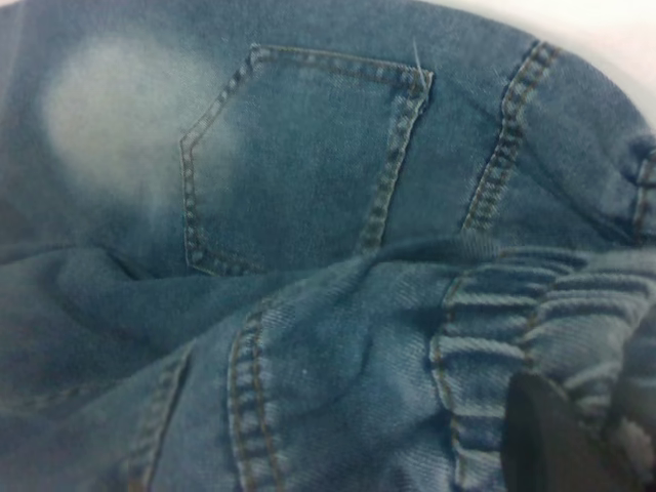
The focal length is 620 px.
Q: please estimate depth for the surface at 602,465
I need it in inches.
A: 3.6 in.
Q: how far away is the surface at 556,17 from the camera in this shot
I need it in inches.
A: 10.8 in.
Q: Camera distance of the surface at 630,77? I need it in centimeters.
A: 25.8 cm.
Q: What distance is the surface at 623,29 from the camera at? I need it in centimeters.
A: 26.0 cm.
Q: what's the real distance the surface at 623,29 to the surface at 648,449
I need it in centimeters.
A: 21.9 cm.
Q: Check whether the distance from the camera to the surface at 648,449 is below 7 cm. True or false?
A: False.
